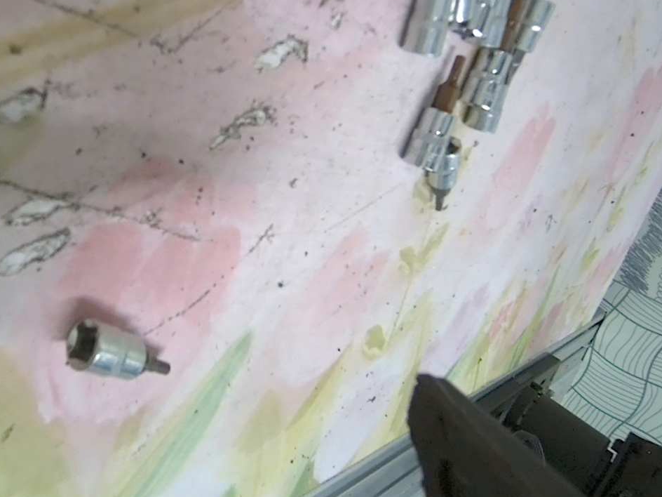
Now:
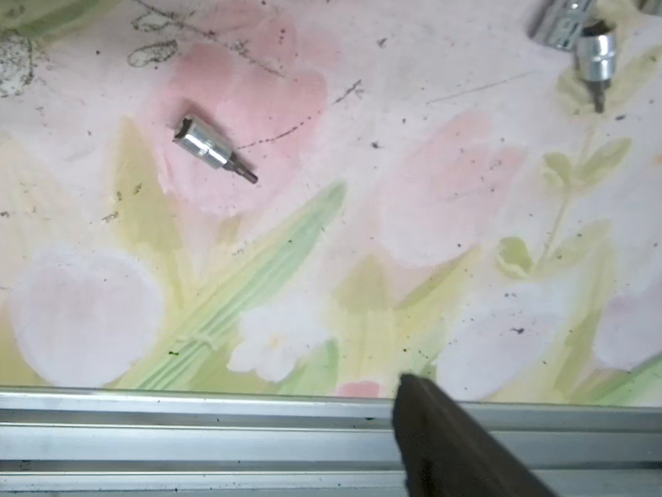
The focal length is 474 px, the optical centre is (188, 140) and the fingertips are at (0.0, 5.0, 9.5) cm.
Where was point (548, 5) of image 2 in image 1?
[414, 128]
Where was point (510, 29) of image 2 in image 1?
[388, 151]
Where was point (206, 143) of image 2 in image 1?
[119, 354]
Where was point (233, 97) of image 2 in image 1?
[141, 278]
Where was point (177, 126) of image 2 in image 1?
[68, 336]
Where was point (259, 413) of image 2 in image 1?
out of view
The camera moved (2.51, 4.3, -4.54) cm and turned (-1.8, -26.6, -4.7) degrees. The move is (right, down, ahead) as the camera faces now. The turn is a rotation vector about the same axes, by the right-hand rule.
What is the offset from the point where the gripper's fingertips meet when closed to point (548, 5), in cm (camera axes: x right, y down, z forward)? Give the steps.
Match in image 1: (414, 128)
Lens distortion: small
Without the rotation = (414, 128) rotated by (1.8, 26.6, 4.7) degrees = (798, 143)
Parallax in x = 798 - 548 = 250 px
Pixels from centre = 798 - 188 = 610 px
Depth = (focal length * move right - pixels from centre * move ahead) / parallax = (474 * 2.51 - 610 * (-4.54)) / 250 = (1189.74 - (-2769.4)) / 250 = 3959.14 / 250 = 15.8 cm
Right of the camera ~ 12.0 cm
Down from the camera ~ -4.2 cm
Offset = (right, down, depth) - fingertips = (12.0, -4.2, 15.8) - (0.0, 5.0, 9.5) = (12.0, -9.2, 6.3) cm
If I closed now, would that point be between the fingertips? no
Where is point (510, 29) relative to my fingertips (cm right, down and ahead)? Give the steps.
Match in image 1: (388, 151)
Lens distortion: small
Without the rotation = (388, 151) rotated by (1.8, 26.6, 4.7) degrees = (740, 172)
Parallax in x = 740 - 510 = 230 px
Pixels from centre = 740 - 188 = 552 px
Depth = (focal length * move right - pixels from centre * move ahead) / parallax = (474 * 2.51 - 552 * (-4.54)) / 230 = (1189.74 - (-2506.08)) / 230 = 3695.82 / 230 = 16.1 cm
Right of the camera ~ 11.0 cm
Down from the camera ~ -3.5 cm
Offset = (right, down, depth) - fingertips = (11.0, -3.5, 16.1) - (0.0, 5.0, 9.5) = (11.0, -8.5, 6.6) cm
If I closed now, would that point be between the fingertips? no
